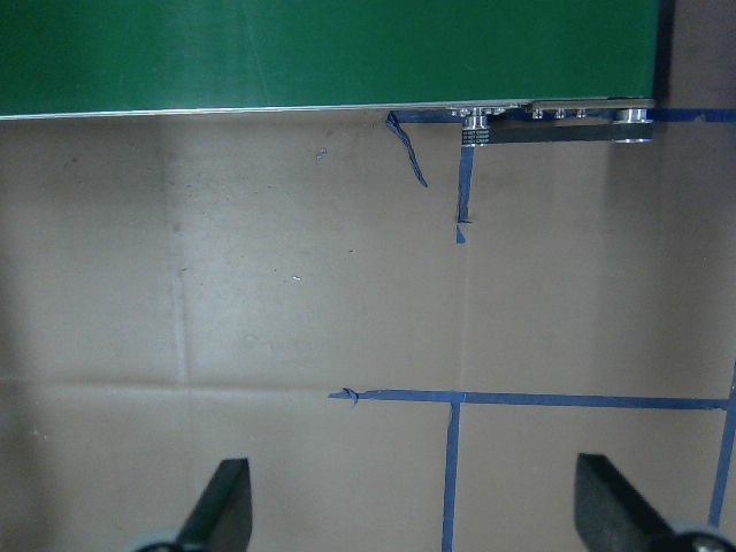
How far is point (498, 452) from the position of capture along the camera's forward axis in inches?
18.81

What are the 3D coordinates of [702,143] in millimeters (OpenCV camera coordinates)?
(254, -100, 411)

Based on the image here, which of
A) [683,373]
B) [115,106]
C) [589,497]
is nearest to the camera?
[589,497]

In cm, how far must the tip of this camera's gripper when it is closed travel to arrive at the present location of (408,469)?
35.0

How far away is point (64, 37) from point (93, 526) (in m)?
0.449

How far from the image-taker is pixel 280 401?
48.2 cm

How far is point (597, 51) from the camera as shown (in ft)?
1.110

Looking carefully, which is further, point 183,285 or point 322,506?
point 322,506

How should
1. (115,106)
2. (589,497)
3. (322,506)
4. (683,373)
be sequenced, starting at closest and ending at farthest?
(589,497) < (115,106) < (683,373) < (322,506)

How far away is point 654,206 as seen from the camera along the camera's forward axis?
0.424m

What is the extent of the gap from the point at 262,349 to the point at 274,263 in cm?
7.8

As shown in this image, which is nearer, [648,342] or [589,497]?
[589,497]

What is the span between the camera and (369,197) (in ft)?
1.435

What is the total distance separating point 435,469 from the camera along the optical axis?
485 mm

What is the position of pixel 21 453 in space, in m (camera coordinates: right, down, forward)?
(-0.343, 0.176, 0.512)

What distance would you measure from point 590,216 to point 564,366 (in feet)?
0.424

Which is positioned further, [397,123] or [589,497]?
[397,123]

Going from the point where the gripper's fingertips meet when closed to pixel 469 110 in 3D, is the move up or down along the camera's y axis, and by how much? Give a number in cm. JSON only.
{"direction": "up", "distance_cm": 17.1}

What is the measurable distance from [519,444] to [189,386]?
303 millimetres

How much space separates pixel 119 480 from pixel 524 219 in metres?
0.449

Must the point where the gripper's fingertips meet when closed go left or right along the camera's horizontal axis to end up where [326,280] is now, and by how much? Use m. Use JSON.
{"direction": "left", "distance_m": 0.053}

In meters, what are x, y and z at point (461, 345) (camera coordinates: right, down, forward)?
(0.075, 0.063, 0.459)

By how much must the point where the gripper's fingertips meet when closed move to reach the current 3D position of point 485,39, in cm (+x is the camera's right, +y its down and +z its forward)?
(6.0, -21.0, 18.2)

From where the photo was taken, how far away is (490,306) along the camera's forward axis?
17.72 inches

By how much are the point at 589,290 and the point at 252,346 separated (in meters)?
0.293

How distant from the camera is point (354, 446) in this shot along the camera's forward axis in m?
0.486

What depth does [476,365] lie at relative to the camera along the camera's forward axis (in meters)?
0.462
